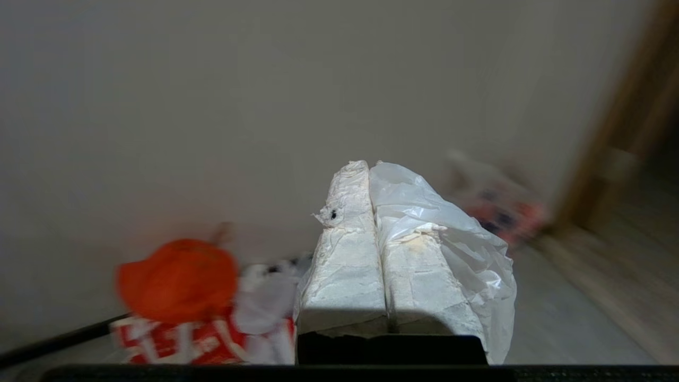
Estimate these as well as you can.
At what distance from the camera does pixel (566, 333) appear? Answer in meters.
The depth is 0.871 m.

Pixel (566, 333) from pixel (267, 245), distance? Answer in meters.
About 0.835 m, straight-line.

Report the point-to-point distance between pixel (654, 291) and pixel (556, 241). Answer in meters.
They're about 0.264 m apart.

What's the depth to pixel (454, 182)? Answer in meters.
Looks like 1.021 m.

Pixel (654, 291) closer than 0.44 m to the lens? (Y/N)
N

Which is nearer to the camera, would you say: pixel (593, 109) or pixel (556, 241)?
Pixel (593, 109) sits closer.

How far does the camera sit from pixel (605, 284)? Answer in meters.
The depth is 0.974 m.

